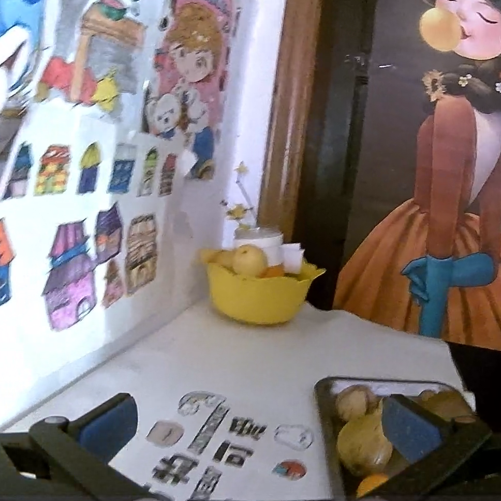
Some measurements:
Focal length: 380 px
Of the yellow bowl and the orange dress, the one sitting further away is the orange dress.
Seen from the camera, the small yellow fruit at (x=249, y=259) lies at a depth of 574 millimetres.
